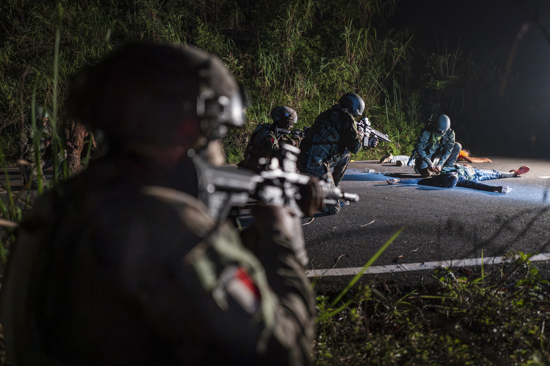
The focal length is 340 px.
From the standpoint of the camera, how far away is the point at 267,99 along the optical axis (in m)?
12.5

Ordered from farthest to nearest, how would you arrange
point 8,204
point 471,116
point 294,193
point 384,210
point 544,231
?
point 471,116, point 384,210, point 544,231, point 8,204, point 294,193

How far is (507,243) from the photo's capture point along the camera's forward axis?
3.26m

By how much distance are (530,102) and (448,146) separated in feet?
35.3

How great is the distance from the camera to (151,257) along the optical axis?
50 cm

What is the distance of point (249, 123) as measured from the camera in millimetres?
11586

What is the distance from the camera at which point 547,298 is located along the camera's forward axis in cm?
188

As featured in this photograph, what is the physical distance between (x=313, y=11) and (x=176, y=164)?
16.0 meters

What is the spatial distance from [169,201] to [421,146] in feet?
25.6

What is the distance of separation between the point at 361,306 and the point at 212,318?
1.29m

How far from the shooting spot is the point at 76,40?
802 cm

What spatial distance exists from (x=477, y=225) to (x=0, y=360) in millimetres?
4381

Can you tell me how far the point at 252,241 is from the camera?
72cm

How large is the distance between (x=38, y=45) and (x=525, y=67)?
1745 cm

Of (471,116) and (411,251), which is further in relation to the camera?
(471,116)

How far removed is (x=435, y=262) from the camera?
269 cm

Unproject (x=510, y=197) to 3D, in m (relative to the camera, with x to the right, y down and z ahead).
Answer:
(3.97, 0.24, 5.71)

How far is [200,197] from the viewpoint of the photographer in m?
0.80

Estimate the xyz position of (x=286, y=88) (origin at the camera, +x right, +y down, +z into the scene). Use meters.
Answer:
(0.46, -3.64, 13.07)

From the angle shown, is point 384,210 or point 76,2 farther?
point 76,2

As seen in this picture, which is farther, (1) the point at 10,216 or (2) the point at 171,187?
(1) the point at 10,216

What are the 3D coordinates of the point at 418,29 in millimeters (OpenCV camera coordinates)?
(6773, -7205, 15938)

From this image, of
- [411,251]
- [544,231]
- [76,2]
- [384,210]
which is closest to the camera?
[411,251]
